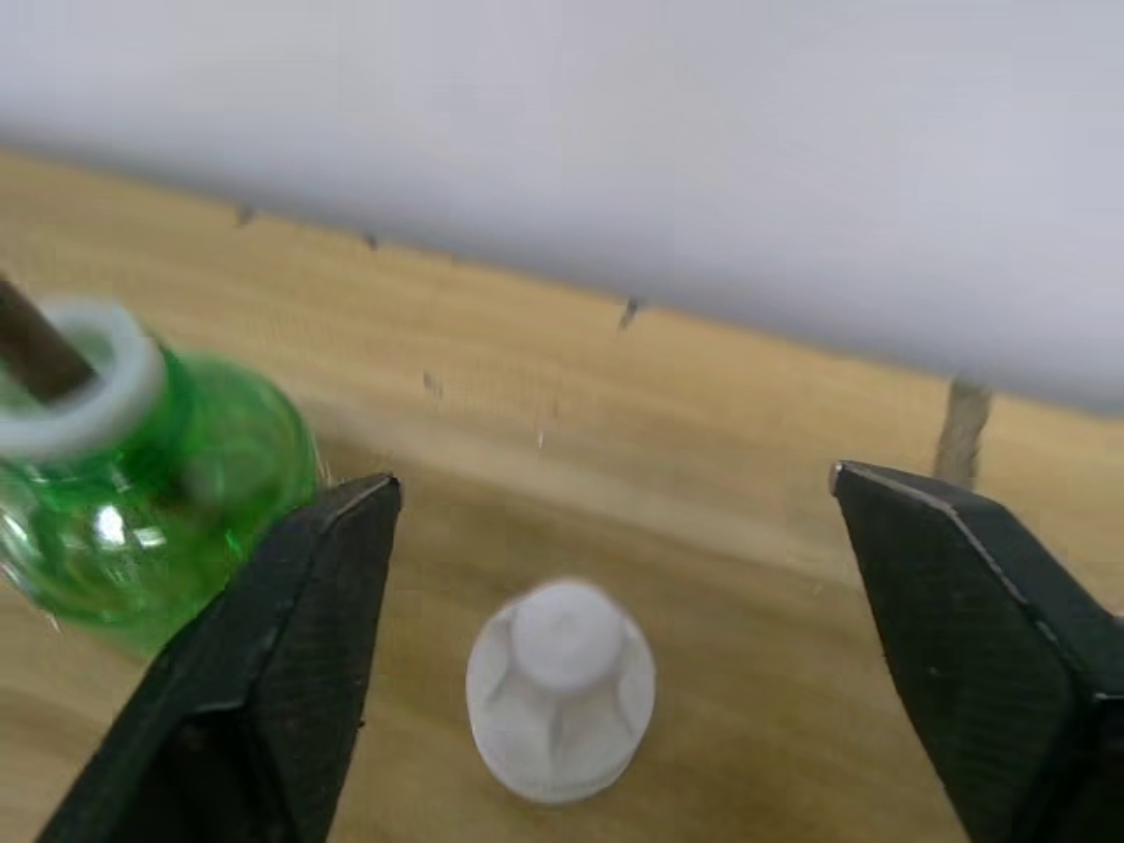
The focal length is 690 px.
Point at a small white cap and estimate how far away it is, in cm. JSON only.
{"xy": [92, 420], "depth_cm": 7.2}
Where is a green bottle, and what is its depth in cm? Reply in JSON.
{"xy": [143, 483], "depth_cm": 8.3}
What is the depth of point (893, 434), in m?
0.138
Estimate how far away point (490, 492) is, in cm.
12.6
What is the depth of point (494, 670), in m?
0.093
